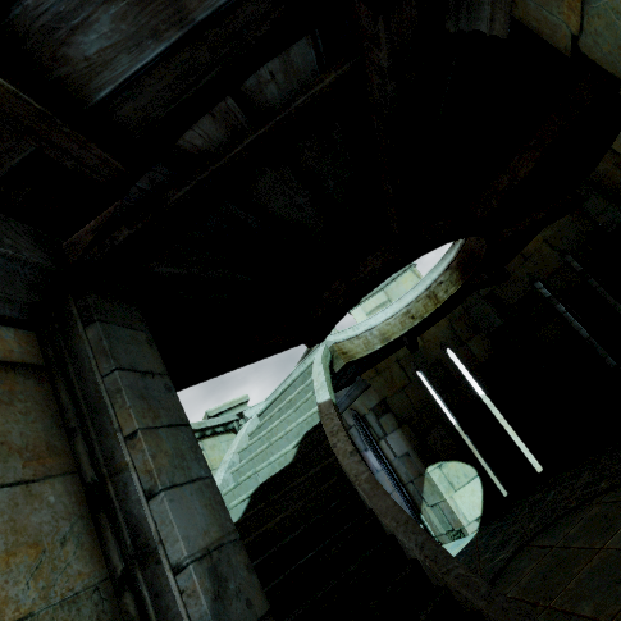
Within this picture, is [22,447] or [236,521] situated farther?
[236,521]

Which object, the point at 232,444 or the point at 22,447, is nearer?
the point at 22,447

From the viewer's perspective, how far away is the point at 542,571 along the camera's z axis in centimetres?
535

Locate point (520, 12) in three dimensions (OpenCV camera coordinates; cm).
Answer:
(127, -179, 224)

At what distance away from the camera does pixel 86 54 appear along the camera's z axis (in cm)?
196

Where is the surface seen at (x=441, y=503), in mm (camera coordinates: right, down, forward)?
(3014, 4353, 9377)

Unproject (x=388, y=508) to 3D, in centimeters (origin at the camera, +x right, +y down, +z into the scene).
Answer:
(93, 228, 485)

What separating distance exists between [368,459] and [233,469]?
16.7 ft

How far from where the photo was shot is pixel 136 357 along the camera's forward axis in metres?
2.66

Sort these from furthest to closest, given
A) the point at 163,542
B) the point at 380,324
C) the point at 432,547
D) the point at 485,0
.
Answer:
the point at 380,324 → the point at 432,547 → the point at 485,0 → the point at 163,542

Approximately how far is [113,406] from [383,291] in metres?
9.31

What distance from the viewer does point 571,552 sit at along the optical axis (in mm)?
5262

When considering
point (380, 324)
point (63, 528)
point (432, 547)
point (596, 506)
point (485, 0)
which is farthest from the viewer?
point (380, 324)

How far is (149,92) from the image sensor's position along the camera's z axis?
7.38 feet

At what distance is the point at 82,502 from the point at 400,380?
29.3 ft

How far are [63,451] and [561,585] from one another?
549cm

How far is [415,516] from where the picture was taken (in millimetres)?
10228

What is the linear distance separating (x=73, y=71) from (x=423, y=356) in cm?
953

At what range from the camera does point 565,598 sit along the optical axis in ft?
14.7

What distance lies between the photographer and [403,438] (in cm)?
984

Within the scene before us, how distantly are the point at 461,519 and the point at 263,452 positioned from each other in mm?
5056

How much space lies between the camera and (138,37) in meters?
2.00

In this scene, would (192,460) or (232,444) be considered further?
(232,444)
